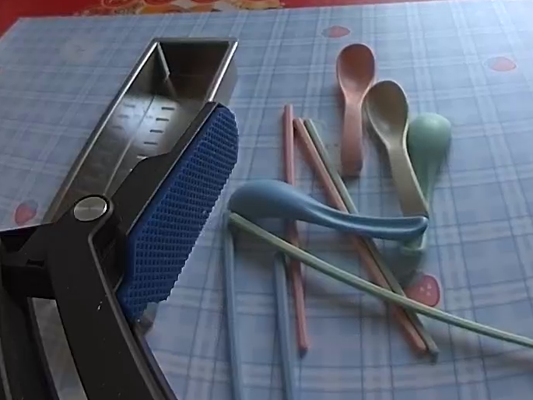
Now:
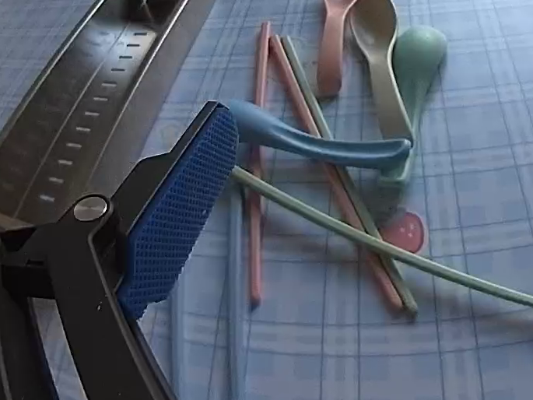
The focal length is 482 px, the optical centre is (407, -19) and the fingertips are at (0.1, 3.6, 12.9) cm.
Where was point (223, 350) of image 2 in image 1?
[279, 391]
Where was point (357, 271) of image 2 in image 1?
[387, 324]
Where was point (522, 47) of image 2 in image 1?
[516, 131]
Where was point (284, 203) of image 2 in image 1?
[320, 268]
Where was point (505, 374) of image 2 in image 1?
out of view
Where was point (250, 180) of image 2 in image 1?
[288, 248]
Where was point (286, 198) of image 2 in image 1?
[321, 263]
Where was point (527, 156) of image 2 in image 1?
[521, 228]
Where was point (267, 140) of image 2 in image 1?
[300, 214]
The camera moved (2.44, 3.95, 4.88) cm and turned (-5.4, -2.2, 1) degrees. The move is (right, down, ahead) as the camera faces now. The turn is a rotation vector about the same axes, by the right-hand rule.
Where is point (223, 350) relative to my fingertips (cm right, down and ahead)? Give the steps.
Same point in image 1: (279, 391)
Lens distortion: too large to triangulate
Depth by eye: about 15.9 cm
Right of the camera: about -8.4 cm
Down from the camera: about 16.8 cm
Offset = (right, down, depth) - fingertips = (-8.4, 16.8, 15.9) - (0.1, 3.6, 12.9) = (-8.5, 13.2, 3.0) cm
Between the fingers? no
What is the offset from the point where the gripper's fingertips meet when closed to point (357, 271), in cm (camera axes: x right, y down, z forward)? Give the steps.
Same point in image 1: (387, 324)
Lens distortion: too large to triangulate
Depth by eye: about 19.9 cm
Right of the camera: about -2.4 cm
Down from the camera: about 13.9 cm
Offset = (right, down, depth) - fingertips = (-2.4, 13.9, 19.9) - (0.1, 3.6, 12.9) = (-2.5, 10.3, 7.0) cm
Between the fingers? no
